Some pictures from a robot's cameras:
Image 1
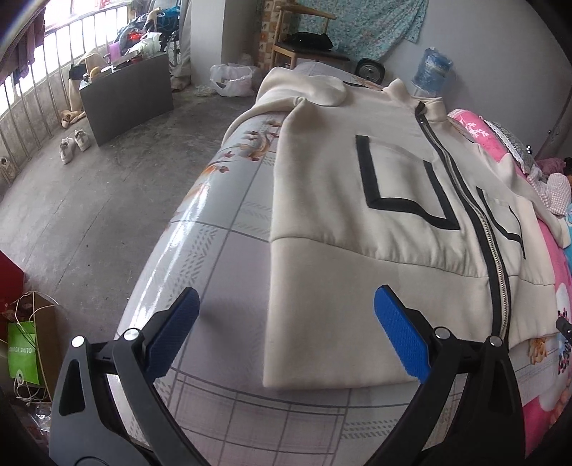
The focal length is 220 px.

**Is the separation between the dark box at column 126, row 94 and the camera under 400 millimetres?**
no

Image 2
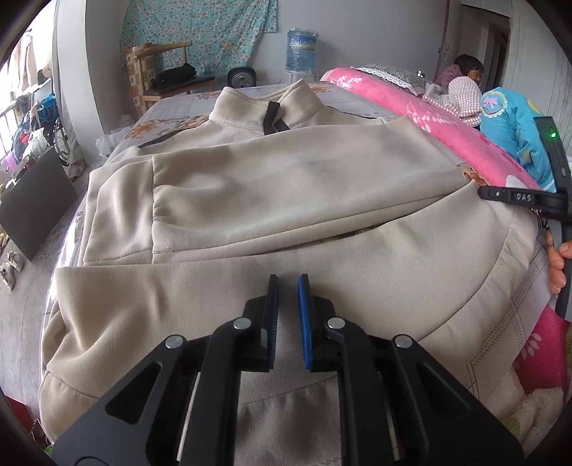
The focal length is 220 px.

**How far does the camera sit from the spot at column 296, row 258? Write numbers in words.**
one hundred thirty-seven millimetres

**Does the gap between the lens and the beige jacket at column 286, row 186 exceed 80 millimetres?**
yes

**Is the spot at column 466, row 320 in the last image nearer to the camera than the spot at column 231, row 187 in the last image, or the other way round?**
the spot at column 466, row 320 in the last image

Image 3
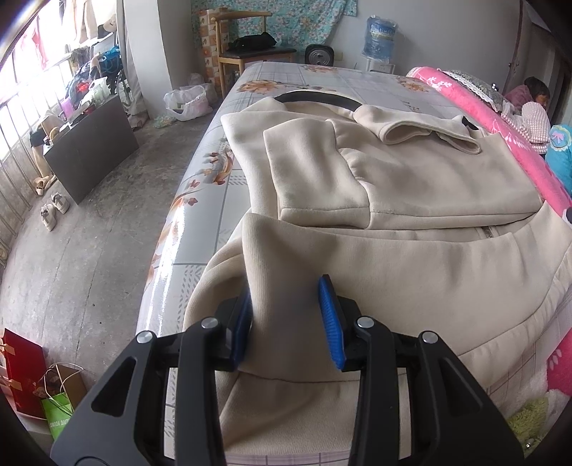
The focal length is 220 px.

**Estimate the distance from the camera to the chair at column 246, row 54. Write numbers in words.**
nine hundred forty-nine millimetres

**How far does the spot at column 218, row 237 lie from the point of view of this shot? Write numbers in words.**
one hundred fifty-one millimetres

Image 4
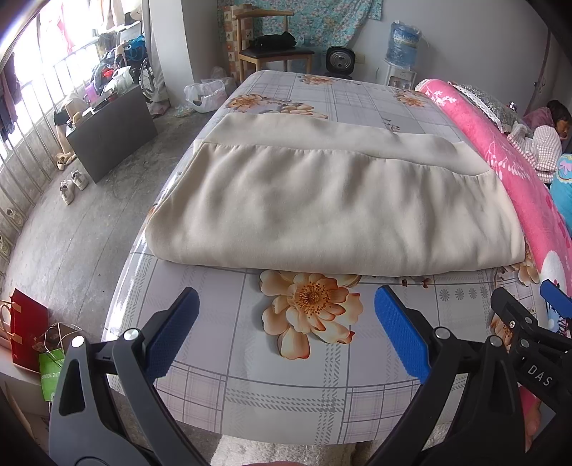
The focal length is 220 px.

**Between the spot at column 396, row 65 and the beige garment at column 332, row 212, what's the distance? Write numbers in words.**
one thousand eight hundred sixty-eight millimetres

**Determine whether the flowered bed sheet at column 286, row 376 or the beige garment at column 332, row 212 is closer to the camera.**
the flowered bed sheet

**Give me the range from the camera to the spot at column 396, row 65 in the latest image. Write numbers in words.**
one thousand two hundred fifty-one millimetres

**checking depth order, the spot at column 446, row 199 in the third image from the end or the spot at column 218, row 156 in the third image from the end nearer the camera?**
the spot at column 446, row 199 in the third image from the end

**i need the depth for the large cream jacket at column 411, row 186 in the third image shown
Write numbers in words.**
one hundred seventy-two millimetres

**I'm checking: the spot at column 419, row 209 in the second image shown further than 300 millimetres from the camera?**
no

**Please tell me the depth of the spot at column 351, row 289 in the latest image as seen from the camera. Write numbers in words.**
one hundred ninety-four millimetres

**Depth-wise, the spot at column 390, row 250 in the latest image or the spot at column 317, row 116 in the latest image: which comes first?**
the spot at column 390, row 250 in the latest image

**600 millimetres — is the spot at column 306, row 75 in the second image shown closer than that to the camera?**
no

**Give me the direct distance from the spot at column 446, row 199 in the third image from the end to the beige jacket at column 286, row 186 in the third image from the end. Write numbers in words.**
one hundred sixty millimetres

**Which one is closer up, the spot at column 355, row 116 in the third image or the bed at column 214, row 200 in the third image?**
the bed at column 214, row 200 in the third image

